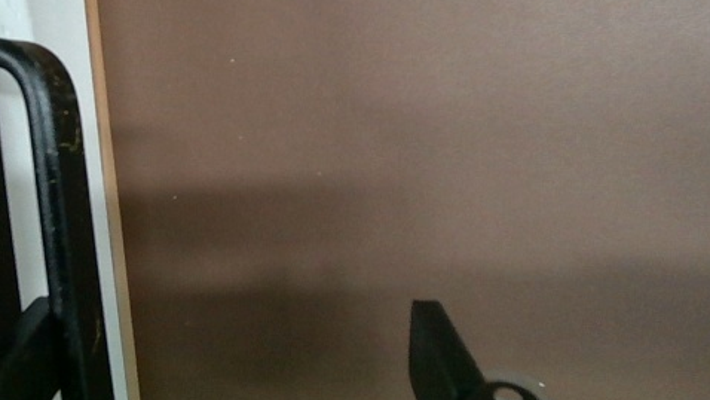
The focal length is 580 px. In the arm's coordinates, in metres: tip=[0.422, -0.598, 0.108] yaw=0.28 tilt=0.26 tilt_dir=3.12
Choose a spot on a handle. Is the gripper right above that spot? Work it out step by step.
Handle: at (54, 183)
Spot straight below the gripper: (316, 238)
Offset right in the picture ≈ -0.030 m
Offset up in the picture ≈ 0.048 m
Picture right, in the arm's axes = (cos(yaw), sin(yaw)) = (cos(0.28), sin(0.28)) = (0.961, 0.276)
Picture up, in the arm's axes = (-sin(yaw), cos(yaw)) = (-0.276, 0.961)
Move = offset right × picture right + offset up × picture up = -0.030 × (0.961, 0.276) + 0.048 × (-0.276, 0.961) = (-0.042, 0.038) m
Goal = tip + move = (0.422, -0.598) + (-0.042, 0.038) = (0.380, -0.560) m
Length of the move = √((-0.042)² + 0.038²) = 0.057 m
Lined up (within 0.02 m)? 0.057 ≥ 0.02, so no
